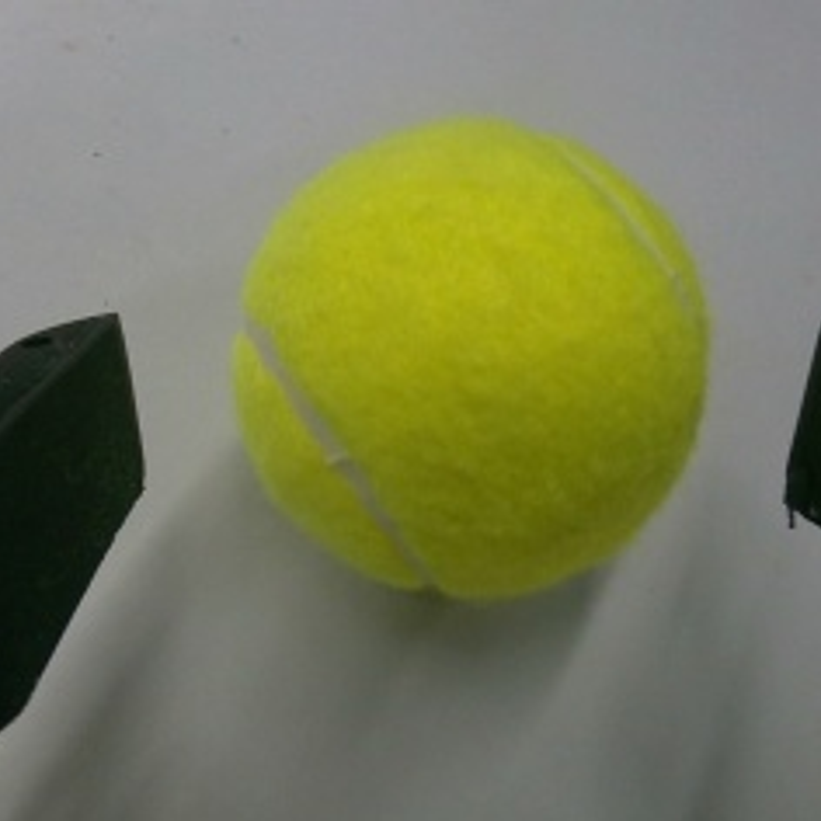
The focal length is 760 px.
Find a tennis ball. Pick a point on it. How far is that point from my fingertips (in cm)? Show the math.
Where the fingertips would meet: at (450, 384), depth ≈ 10.8 cm
Tennis ball: at (471, 346), depth ≈ 7.9 cm
Ahead = object depth - fingertip depth = 7.9 - 10.8 = -2.9 cm
Right of the fingertips ≈ 0.1 cm
Down from the fingertips ≈ -0.3 cm
Distance = sqrt(ahead^2 + right^2 + down^2) = sqrt((-2.9)^2 + 0.1^2 + (-0.3)^2) = 2.9 cm
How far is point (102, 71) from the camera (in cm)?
16.0
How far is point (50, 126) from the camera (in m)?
0.15
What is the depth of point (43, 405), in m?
0.07
